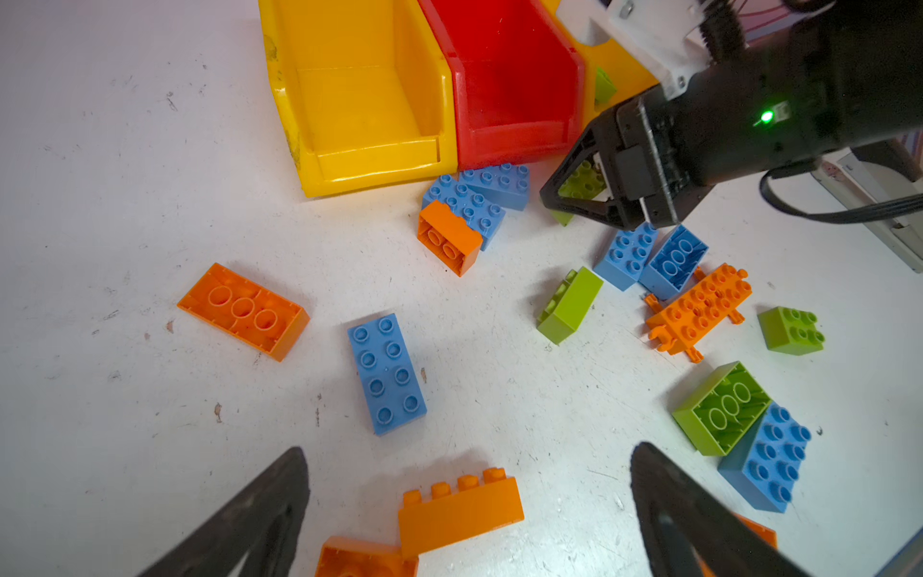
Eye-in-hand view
Judging from the image, the blue brick at pixel (395, 403) is about 6.4 centimeters long.
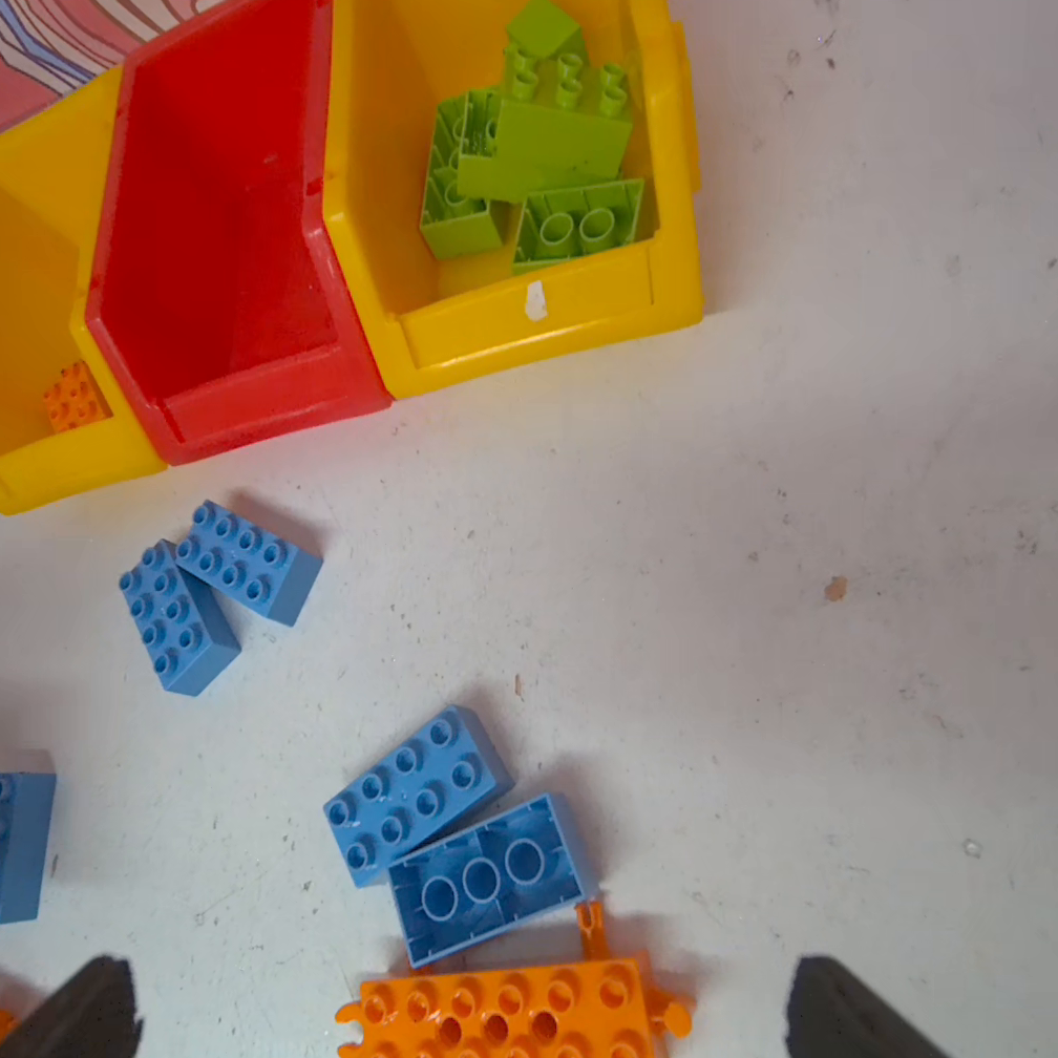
Judging from the image, the blue lego at pixel (509, 870) is about 6.8 centimeters long.
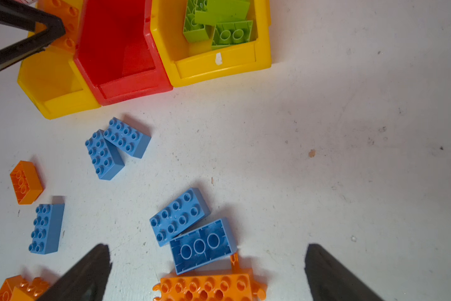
Judging from the image, the pronged orange lego at pixel (25, 177) is about 6.8 centimeters long.
